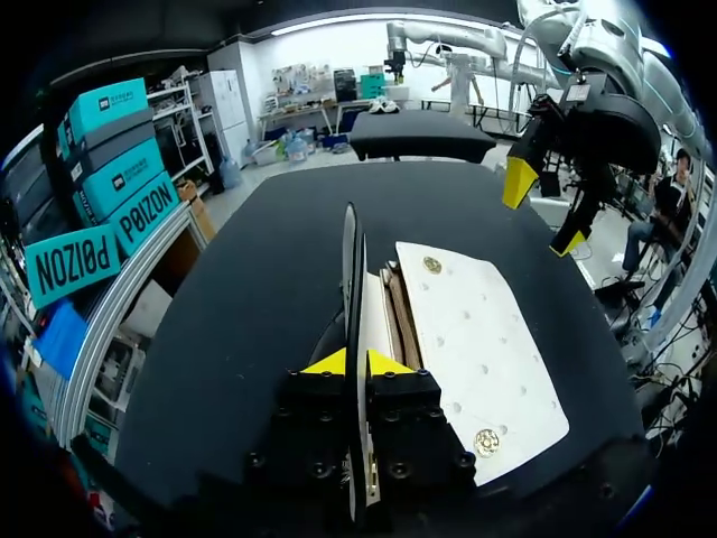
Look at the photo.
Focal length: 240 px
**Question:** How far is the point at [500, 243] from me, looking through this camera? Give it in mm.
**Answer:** I'd say 343 mm.

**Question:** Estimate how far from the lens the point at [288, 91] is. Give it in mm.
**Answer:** That's 3599 mm.

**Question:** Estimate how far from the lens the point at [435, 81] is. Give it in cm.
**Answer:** Depth: 330.1 cm.

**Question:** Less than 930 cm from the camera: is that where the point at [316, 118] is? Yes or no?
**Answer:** yes

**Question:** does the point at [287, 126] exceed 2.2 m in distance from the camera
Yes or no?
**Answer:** yes

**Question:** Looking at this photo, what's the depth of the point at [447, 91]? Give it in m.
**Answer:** Somewhere near 3.407 m.

